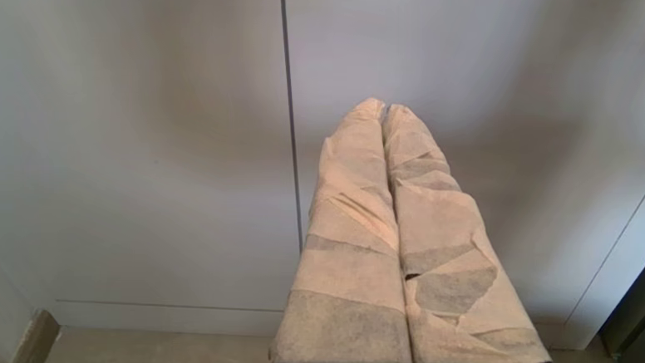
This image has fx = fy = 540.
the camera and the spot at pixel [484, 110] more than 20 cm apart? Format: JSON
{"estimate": true}
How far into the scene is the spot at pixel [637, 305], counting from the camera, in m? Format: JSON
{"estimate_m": 0.893}
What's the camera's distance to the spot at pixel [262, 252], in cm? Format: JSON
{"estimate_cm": 85.0}
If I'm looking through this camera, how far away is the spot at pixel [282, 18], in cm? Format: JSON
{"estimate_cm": 53.2}
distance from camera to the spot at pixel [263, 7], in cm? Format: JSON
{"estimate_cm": 52.3}
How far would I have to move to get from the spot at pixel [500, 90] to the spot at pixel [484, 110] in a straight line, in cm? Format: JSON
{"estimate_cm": 3.1}
